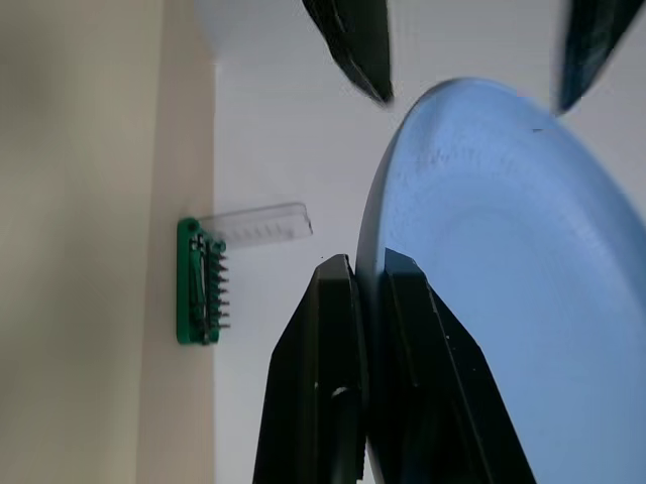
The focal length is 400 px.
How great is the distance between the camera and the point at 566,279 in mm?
176

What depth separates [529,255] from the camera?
6.54 inches

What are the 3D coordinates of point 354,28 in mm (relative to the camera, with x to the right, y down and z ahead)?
(9, -50, 94)

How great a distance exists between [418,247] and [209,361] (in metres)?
0.48

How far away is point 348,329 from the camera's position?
6.7cm

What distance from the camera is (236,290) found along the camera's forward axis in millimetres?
587

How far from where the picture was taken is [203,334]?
0.49 metres

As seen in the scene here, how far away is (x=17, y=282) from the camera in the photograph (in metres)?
0.23

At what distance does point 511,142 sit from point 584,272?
73 mm

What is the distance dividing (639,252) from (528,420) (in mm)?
125

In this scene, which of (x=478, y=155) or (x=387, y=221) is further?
(x=478, y=155)

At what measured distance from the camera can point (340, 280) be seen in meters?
0.08

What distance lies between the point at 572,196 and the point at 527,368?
97 millimetres

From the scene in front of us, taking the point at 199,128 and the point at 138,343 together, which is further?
the point at 199,128

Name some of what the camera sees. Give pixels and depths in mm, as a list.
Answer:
- green bit holder [199,281]: 483 mm

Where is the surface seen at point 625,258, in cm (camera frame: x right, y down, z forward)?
(15.3, 0.9, 19.5)

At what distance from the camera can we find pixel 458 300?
0.434ft
